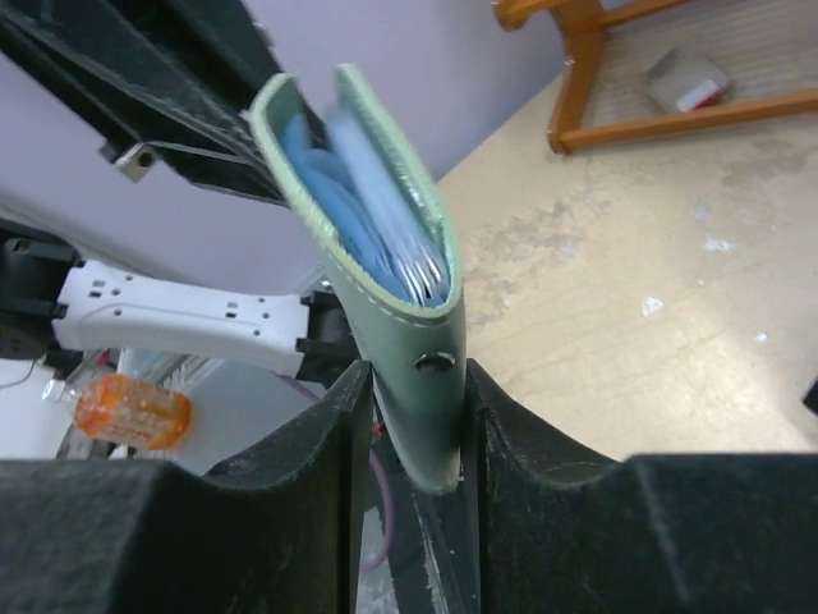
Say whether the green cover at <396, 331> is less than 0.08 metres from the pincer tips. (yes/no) yes
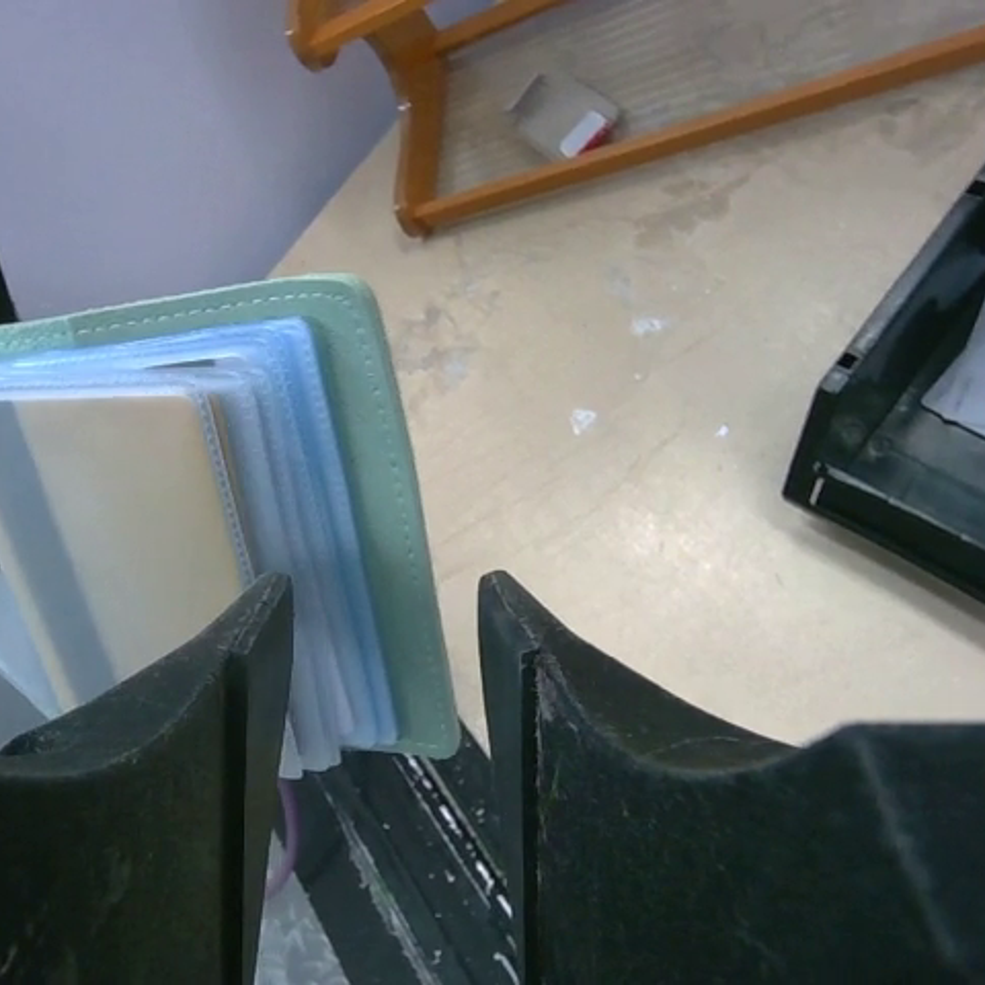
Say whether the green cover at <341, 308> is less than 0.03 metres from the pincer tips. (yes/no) no
